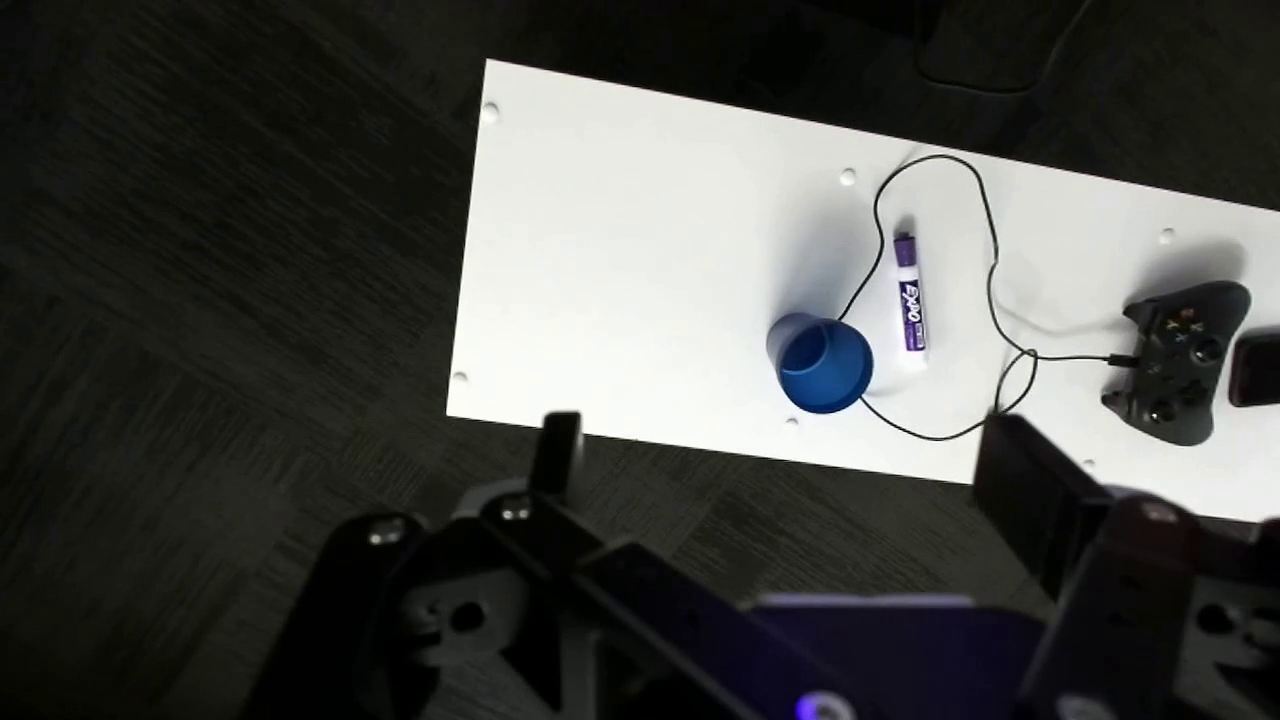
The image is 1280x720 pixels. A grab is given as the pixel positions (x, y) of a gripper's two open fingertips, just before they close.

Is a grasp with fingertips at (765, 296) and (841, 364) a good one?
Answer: No

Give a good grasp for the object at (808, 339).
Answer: [[781, 401], [852, 317]]

